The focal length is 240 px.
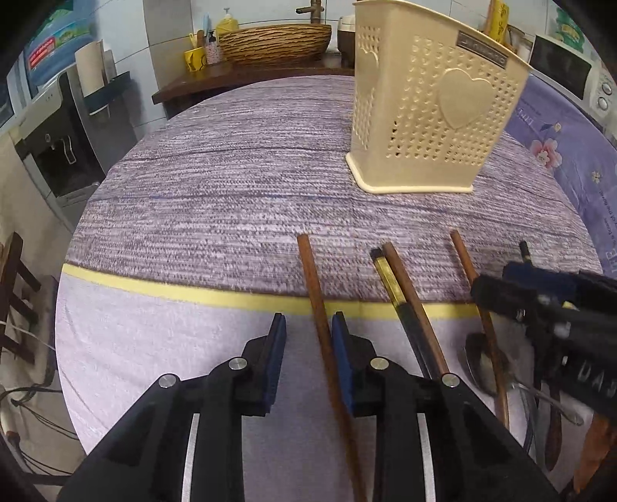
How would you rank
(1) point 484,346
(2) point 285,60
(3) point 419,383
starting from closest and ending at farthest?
1. (3) point 419,383
2. (1) point 484,346
3. (2) point 285,60

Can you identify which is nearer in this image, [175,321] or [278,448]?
[278,448]

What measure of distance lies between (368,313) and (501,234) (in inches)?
6.43

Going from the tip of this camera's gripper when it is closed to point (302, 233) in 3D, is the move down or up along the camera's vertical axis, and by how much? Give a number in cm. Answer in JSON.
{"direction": "up", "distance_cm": 5.3}

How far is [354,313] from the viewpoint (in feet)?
0.440

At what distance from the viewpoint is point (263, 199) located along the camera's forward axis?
0.607 feet

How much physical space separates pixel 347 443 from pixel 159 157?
0.337 m

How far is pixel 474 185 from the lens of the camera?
0.683 ft

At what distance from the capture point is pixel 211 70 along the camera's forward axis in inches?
23.17

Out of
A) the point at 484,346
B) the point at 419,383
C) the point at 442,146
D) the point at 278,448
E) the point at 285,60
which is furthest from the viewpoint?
the point at 285,60

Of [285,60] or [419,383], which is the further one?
[285,60]

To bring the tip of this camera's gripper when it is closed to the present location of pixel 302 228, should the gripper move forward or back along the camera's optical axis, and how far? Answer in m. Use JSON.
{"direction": "forward", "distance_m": 0.038}

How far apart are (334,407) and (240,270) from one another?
0.100 meters

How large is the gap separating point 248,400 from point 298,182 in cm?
17.5

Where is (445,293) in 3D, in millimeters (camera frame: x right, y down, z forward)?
(93, 23, 140)

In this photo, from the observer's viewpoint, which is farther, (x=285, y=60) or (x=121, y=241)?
(x=285, y=60)

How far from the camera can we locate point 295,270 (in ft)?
0.492

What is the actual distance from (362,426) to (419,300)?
81 mm

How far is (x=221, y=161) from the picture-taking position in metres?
0.218

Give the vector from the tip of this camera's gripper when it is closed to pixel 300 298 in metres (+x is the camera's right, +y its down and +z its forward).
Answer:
(-0.005, -0.012, 0.009)

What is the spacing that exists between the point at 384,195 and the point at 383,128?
62 millimetres

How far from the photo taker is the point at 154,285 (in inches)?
5.56

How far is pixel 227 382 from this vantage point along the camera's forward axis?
6.5 centimetres

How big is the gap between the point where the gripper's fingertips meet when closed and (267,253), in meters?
0.054

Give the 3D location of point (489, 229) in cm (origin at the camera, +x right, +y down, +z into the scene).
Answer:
(16.9, -2.8, 17.3)

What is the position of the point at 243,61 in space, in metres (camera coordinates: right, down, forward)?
(-0.205, -0.622, 0.528)

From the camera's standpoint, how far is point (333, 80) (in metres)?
0.395
